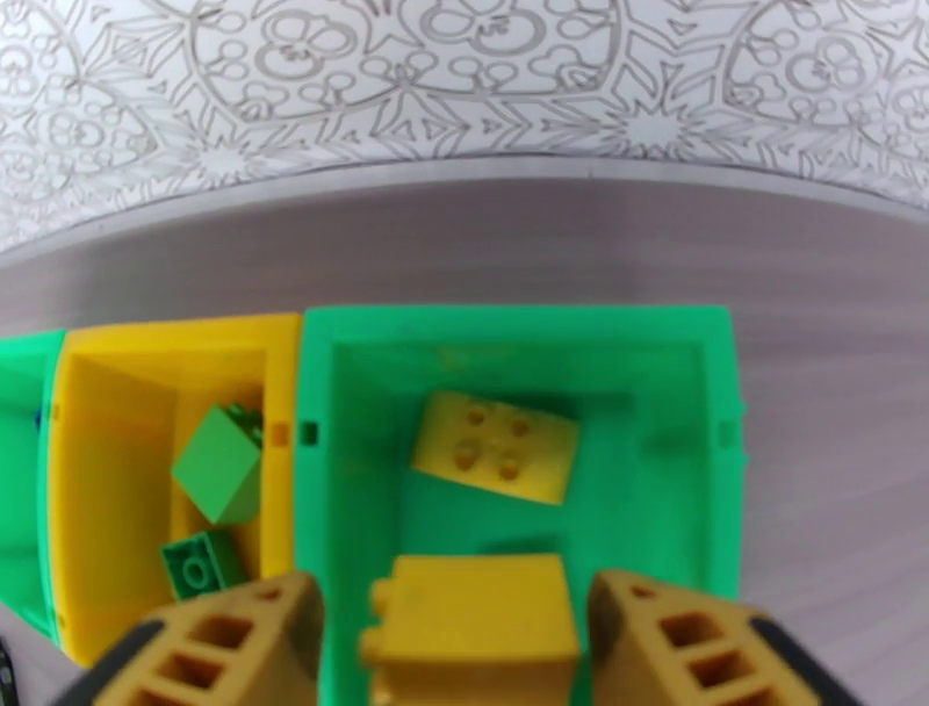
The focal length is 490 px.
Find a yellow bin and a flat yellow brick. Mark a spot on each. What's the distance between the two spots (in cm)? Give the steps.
Yellow bin: pixel (174, 331), depth ≈ 13.9 cm
Flat yellow brick: pixel (497, 447), depth ≈ 17.1 cm
Difference in the image plane ≈ 11.4 cm
Depth difference = 17.1 − 13.9 = 3.2 cm
Distance = √(difference in the image plane² + depth difference²) = √(11.4² + 3.2²) = 11.8 cm
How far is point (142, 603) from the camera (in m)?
0.164
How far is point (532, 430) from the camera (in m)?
0.173
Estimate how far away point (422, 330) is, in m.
0.127
